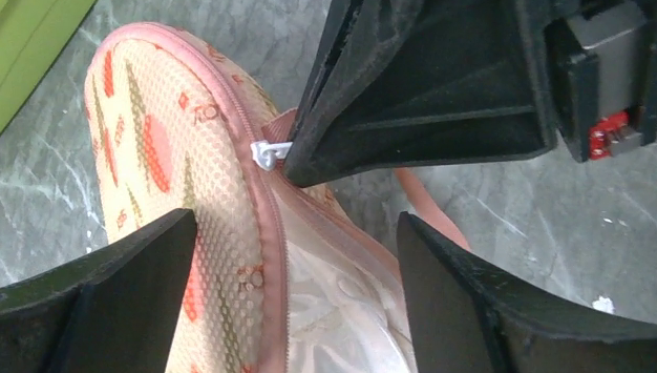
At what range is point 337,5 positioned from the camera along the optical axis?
0.375 ft

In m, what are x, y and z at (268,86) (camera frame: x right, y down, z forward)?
(-0.037, -0.061, 0.275)

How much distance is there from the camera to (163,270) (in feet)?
0.389

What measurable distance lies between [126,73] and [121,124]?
0.071ft

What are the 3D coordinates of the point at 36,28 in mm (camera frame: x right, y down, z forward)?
(-179, -96, 265)

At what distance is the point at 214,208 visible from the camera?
0.143 metres

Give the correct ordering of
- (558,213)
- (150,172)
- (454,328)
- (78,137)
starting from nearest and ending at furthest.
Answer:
(454,328), (150,172), (558,213), (78,137)

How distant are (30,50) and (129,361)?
0.261m

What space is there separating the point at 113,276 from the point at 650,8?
0.354ft

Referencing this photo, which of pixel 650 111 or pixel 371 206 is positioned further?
pixel 371 206

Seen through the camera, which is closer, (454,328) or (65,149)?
(454,328)

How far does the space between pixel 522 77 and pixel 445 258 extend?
0.147ft

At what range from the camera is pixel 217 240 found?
141 mm

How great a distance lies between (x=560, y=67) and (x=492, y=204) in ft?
0.541

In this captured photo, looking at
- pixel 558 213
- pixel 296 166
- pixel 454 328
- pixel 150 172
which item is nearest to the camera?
pixel 454 328

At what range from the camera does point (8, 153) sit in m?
0.316

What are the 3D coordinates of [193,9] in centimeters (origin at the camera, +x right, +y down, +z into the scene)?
(-8.8, -11.5, 28.8)

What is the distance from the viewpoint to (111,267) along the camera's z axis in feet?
0.303

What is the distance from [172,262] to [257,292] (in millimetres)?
25

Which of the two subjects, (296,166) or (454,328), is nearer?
(454,328)

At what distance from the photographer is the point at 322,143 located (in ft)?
0.427

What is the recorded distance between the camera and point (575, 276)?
9.26 inches

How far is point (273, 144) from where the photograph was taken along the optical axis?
145 mm
